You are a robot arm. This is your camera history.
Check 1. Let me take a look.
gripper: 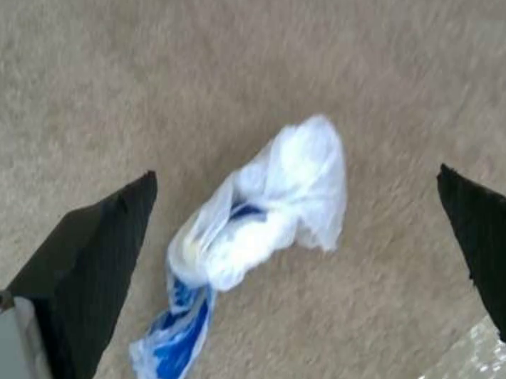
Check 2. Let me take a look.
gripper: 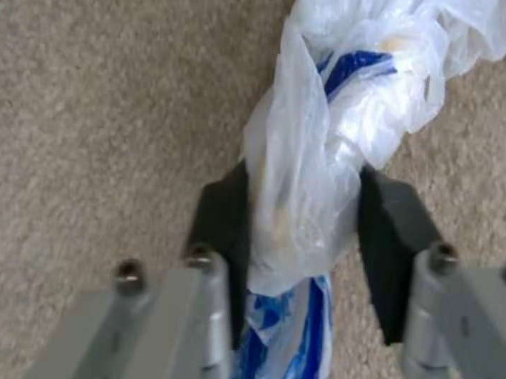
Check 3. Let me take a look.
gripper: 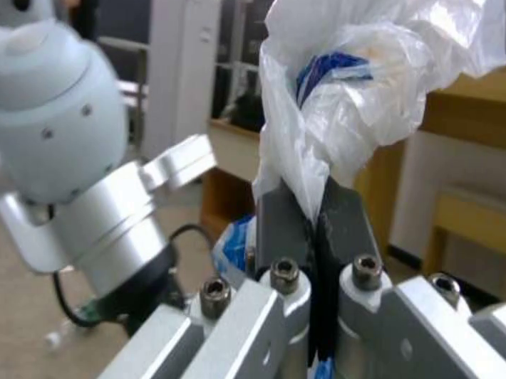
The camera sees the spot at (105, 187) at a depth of 261 millimetres.
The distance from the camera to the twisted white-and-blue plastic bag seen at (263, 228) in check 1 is 252 millimetres.
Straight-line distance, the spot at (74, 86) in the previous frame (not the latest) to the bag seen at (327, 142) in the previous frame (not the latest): 103 millimetres.
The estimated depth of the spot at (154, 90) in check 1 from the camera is 305 millimetres.
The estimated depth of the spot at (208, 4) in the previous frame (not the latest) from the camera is 143 millimetres.
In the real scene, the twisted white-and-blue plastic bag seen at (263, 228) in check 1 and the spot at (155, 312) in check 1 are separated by 111 millimetres, point to point.
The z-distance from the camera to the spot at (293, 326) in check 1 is 294 millimetres.
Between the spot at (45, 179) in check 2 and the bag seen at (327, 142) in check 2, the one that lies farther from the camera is the spot at (45, 179) in check 2.
